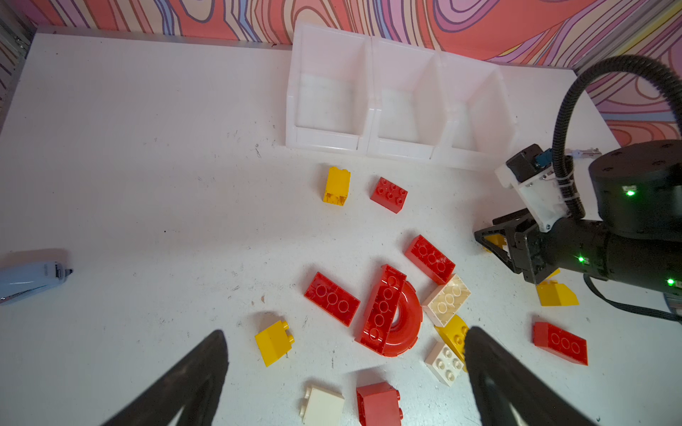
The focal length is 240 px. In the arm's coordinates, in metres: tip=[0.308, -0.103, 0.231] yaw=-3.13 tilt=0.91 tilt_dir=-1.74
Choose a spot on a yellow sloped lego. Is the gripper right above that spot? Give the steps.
Yellow sloped lego: pixel (275, 341)
Spot straight below the gripper: (302, 331)
Offset right in the image ≈ -0.030 m
Offset up in the image ≈ -0.009 m
Image right, in the arm's axes = (cos(yaw), sin(yaw)) = (cos(-3.13), sin(-3.13)) = (-1.000, -0.012)
Image up, in the arm's axes = (-sin(yaw), cos(yaw)) = (0.012, -1.000)
Move = offset right × image right + offset up × image up = -0.030 × (-1.000, -0.012) + (-0.009) × (0.012, -1.000) = (0.030, 0.009) m
Target = tip + move = (0.308, -0.103) + (0.030, 0.009) = (0.338, -0.094) m
Distance to move = √(0.030² + 0.009²) = 0.031 m
Lined up (within 0.02 m)? 0.031 ≥ 0.02, so no
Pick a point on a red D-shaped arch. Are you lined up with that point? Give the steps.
Red D-shaped arch: pixel (390, 313)
Spot straight below the gripper: (302, 331)
Offset right in the image ≈ 0.107 m
Offset up in the image ≈ 0.018 m
Image right, in the arm's axes = (cos(yaw), sin(yaw)) = (cos(-3.13), sin(-3.13)) = (-1.000, -0.012)
Image up, in the arm's axes = (-sin(yaw), cos(yaw)) = (0.012, -1.000)
Move = offset right × image right + offset up × image up = 0.107 × (-1.000, -0.012) + 0.018 × (0.012, -1.000) = (-0.107, -0.019) m
Target = tip + move = (0.308, -0.103) + (-0.107, -0.019) = (0.201, -0.122) m
Distance to move = √((-0.107)² + (-0.019)²) = 0.109 m
Lined up (within 0.02 m)? 0.109 ≥ 0.02, so no
